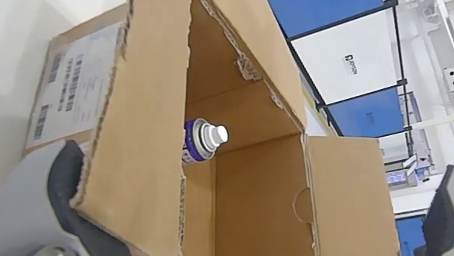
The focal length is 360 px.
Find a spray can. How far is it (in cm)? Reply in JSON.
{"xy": [202, 137], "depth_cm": 37.7}
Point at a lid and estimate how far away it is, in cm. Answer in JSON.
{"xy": [357, 233], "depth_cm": 50.1}
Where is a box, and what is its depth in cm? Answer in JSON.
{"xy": [290, 211], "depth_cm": 52.1}
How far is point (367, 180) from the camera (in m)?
0.54
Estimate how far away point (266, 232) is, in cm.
52.5
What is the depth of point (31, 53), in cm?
32.2
